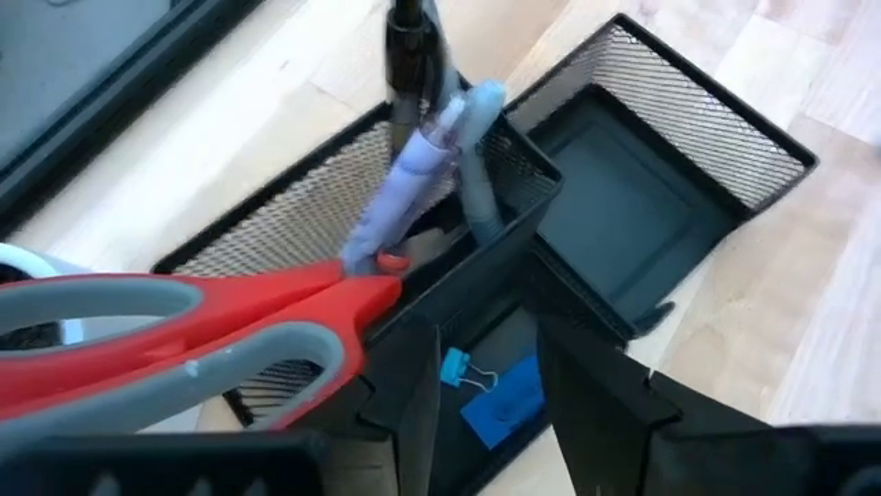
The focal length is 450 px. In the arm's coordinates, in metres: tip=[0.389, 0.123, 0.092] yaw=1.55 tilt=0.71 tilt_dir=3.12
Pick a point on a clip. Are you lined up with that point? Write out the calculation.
Clip: pixel (453, 367)
Where the gripper would land if lowered straight down: (468, 369)
Offset right in the picture ≈ -0.007 m
Offset up in the picture ≈ 0.001 m
Picture right, in the arm's axes = (cos(yaw), sin(yaw)) = (cos(1.55), sin(1.55)) = (0.021, 1.000)
Picture up, in the arm's axes = (-sin(yaw), cos(yaw)) = (-1.000, 0.021)
Move = offset right × picture right + offset up × picture up = -0.007 × (0.021, 1.000) + 0.001 × (-1.000, 0.021) = (-0.001, -0.007) m
Target = tip + move = (0.389, 0.123) + (-0.001, -0.007) = (0.388, 0.116) m
Distance to move = √((-0.001)² + (-0.007)²) = 0.007 m
Lined up (within 0.02 m)? 0.007 < 0.02, so yes
